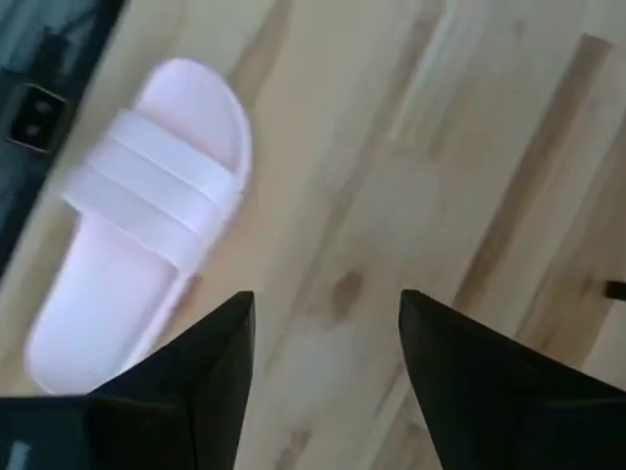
For a 6 in opening, is the pink slide at (158,183) narrow enough?
1) Yes 2) No
1
Determine the length of the pink slide at (158,183).
1) 18 in 2) 10 in
2
Estimate the camera's range to the pink slide at (158,183).
1) 10 in 2) 22 in 3) 5 in
1
